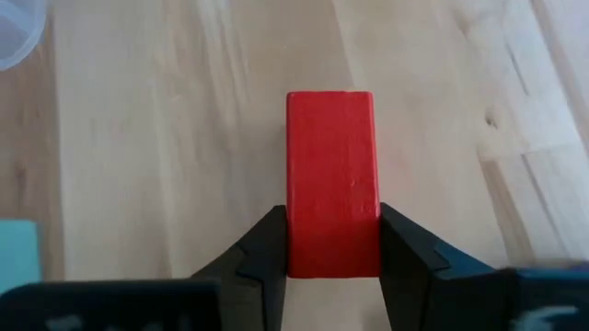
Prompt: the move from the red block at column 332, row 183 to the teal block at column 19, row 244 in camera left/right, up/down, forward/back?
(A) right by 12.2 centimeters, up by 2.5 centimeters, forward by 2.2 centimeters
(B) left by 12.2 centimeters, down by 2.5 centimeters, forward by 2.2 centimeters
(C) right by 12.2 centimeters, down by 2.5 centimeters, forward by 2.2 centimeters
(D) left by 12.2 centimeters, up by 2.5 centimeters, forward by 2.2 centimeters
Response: (B)

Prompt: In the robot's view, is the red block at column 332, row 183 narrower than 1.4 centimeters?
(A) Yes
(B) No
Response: (B)

